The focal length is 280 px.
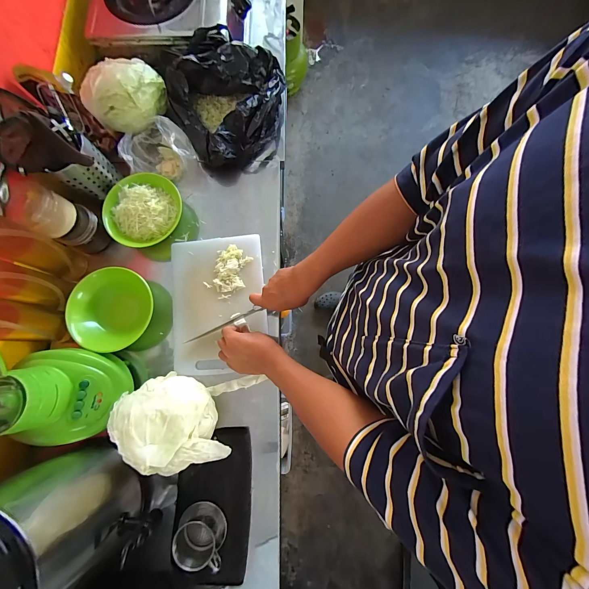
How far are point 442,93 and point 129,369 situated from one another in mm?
2078

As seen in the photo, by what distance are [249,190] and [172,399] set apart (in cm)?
49.6

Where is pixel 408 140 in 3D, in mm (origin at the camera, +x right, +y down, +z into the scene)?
(641, -863, 1552)

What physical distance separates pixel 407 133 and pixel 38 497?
1.965 metres

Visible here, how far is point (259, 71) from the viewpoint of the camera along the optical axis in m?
0.661

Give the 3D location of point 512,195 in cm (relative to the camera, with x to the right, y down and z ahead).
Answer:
(15.9, -7.2, 20.1)

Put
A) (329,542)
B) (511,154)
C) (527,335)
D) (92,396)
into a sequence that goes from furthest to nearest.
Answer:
1. (329,542)
2. (92,396)
3. (511,154)
4. (527,335)

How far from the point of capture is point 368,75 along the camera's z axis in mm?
1579

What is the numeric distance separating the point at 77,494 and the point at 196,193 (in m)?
0.623

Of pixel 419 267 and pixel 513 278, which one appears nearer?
pixel 513 278

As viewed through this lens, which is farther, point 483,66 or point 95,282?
point 483,66

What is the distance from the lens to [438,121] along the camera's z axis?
5.107ft

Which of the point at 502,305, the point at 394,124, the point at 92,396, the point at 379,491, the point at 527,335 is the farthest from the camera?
the point at 394,124

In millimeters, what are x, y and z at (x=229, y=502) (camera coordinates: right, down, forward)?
(-129, 414, 551)

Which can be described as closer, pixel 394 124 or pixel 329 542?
pixel 329 542

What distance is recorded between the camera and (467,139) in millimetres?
302

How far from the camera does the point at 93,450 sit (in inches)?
20.80

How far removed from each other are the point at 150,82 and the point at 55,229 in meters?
0.381

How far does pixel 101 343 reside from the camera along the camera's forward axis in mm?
555

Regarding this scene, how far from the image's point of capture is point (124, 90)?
593 millimetres

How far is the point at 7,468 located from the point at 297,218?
133.7 centimetres

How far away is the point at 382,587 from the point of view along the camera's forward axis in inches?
46.33

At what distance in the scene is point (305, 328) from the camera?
136.1 centimetres
